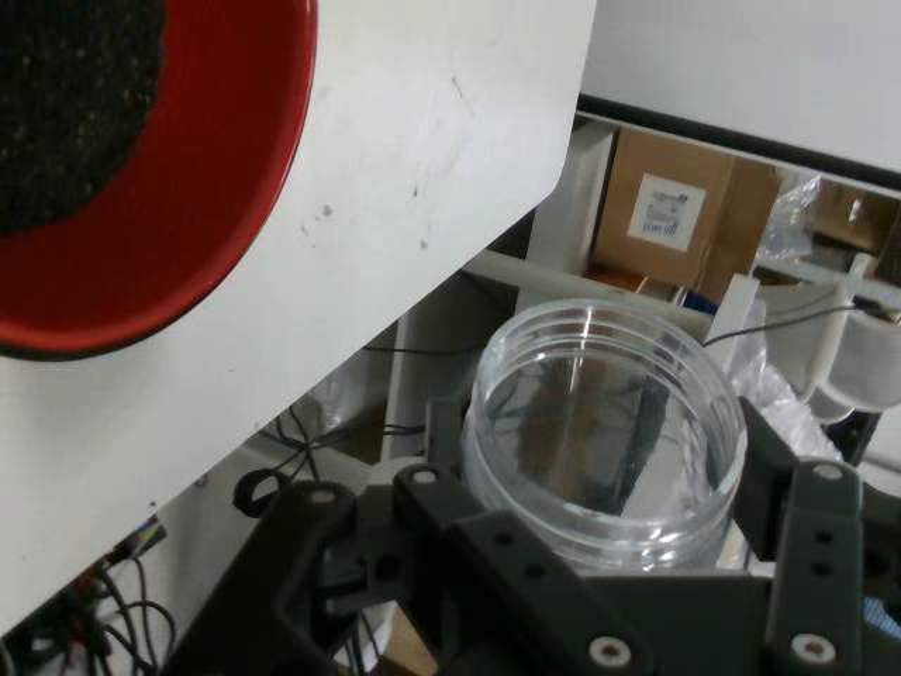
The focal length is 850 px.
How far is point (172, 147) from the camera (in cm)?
27.6
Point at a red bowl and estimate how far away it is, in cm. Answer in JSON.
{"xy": [95, 280], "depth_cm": 24.4}
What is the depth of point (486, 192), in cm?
62.8
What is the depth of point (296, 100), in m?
0.28
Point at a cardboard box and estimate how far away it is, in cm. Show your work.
Location: (686, 207)
Edges: (608, 196), (760, 237)
Size in pixels = √((760 − 608)² + (237 − 196)²) = 157 px
Actual size ≈ 23.7 cm
Depth = focal length × actual size / size in pixels = 850 × 23.7 / 157 = 128.3 cm
